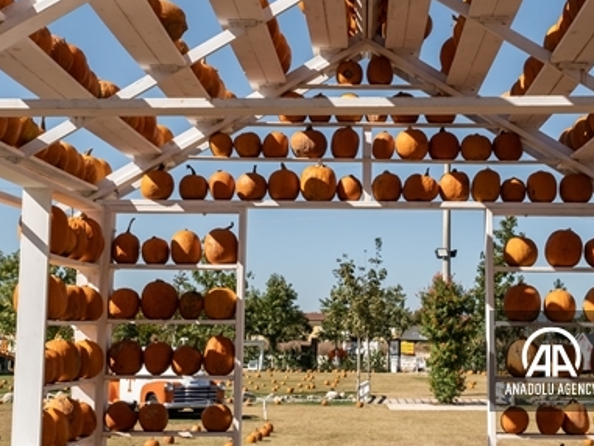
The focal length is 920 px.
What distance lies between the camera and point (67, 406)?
23.8 feet

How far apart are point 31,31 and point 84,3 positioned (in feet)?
0.93

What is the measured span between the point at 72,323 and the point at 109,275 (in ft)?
2.21

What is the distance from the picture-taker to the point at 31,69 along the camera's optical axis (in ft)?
18.3

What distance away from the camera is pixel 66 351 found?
7.17 m

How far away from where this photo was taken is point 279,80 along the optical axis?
7264mm

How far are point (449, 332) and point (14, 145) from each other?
2062 cm

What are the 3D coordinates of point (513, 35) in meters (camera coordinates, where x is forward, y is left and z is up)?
(5.81, -1.40, 1.21)

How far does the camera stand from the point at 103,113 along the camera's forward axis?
15.7ft

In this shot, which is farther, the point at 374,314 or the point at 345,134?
the point at 374,314

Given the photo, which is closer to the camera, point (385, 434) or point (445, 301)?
point (385, 434)

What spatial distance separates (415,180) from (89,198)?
270 centimetres

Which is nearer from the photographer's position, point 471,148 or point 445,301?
point 471,148

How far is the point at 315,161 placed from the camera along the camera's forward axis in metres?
7.71

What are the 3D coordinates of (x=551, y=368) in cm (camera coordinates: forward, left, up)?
(753, -211, -121)

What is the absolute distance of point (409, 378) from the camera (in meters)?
38.9

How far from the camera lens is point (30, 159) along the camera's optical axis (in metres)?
6.34

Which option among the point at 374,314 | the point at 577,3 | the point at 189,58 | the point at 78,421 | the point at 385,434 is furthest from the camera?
the point at 374,314

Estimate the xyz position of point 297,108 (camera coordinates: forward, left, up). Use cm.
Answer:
(463, -1, 58)

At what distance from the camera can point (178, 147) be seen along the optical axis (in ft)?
25.2

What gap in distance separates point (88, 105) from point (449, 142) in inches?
152

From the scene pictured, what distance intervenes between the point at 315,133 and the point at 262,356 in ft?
110

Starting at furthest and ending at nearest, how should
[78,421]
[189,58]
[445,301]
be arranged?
[445,301], [78,421], [189,58]
